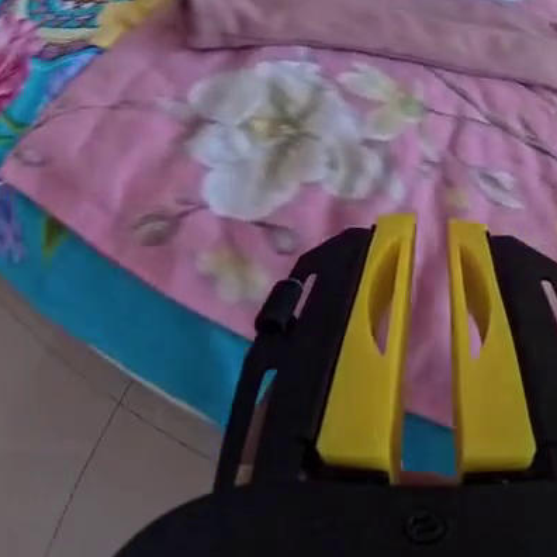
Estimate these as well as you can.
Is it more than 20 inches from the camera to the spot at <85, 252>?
No
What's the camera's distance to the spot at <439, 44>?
~10.8 inches
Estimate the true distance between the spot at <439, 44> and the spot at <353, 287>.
~11.4 inches
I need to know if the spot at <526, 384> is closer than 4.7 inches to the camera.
Yes
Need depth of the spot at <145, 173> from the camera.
~9.3 inches
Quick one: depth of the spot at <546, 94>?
~12.1 inches
